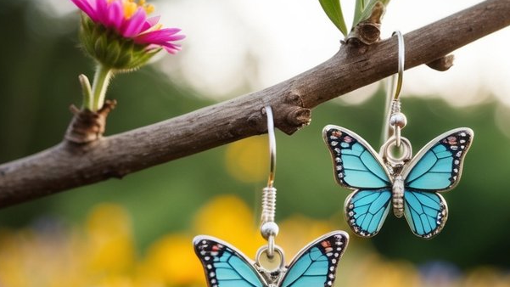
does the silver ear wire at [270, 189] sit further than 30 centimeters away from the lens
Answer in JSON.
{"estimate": false}

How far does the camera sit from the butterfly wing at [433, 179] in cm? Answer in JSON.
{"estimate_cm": 16.4}

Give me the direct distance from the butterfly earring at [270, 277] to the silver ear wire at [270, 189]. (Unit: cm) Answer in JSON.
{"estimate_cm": 1.3}

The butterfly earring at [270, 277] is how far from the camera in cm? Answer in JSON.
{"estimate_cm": 16.0}

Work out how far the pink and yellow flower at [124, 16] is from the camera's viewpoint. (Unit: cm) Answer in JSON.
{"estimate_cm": 14.2}

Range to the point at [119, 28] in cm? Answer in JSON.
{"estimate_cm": 14.2}

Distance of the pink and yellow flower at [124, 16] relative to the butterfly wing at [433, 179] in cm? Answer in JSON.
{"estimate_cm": 5.4}

